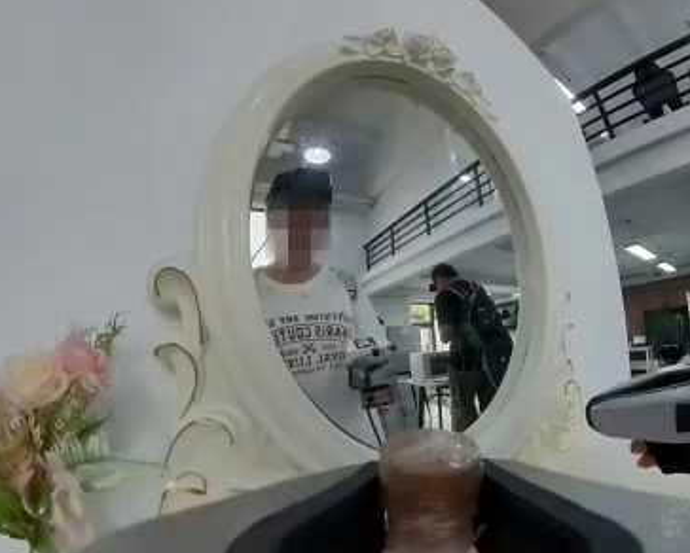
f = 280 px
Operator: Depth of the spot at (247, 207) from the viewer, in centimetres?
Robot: 28.3 centimetres
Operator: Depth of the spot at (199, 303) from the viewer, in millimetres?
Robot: 247 millimetres
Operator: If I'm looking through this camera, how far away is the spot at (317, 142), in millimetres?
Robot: 368 millimetres
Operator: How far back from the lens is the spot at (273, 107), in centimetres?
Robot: 31.3 centimetres
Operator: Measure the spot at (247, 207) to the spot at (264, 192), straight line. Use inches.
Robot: 1.3 inches
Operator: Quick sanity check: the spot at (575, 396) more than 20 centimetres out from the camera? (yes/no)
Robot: Yes
